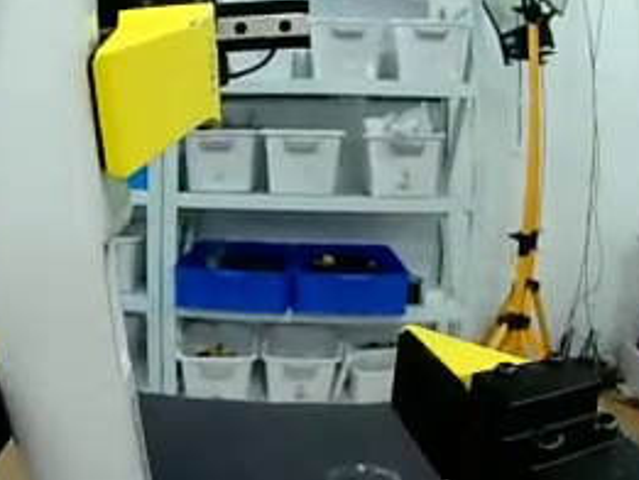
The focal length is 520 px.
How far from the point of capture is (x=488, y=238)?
240.4 centimetres

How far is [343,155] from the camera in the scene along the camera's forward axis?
7.133ft

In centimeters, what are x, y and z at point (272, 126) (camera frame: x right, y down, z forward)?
(-19.7, -49.0, 219.0)

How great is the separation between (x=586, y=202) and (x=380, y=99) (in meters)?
1.237

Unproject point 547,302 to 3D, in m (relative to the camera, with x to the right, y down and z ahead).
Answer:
(1.193, 0.357, 2.509)

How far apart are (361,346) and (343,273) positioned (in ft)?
1.275

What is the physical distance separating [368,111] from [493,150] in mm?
655

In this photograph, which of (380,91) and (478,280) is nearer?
(380,91)

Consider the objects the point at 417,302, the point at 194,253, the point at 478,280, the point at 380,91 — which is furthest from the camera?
the point at 478,280

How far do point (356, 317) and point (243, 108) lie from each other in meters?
1.005

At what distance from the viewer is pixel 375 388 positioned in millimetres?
2064

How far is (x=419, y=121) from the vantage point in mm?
1724

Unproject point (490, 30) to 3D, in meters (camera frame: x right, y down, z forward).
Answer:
(0.864, -0.955, 2.257)

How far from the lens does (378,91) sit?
1793 mm

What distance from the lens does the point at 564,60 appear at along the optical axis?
2314mm

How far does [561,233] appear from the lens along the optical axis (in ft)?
8.028

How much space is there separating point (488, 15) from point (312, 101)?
2.905 ft

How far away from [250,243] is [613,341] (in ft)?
6.908

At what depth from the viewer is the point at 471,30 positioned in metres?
1.818

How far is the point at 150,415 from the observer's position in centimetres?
66.1

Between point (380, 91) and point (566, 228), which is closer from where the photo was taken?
point (380, 91)

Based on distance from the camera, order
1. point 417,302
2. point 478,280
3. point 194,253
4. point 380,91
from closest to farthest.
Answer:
point 380,91, point 417,302, point 194,253, point 478,280

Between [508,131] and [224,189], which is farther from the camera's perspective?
[508,131]
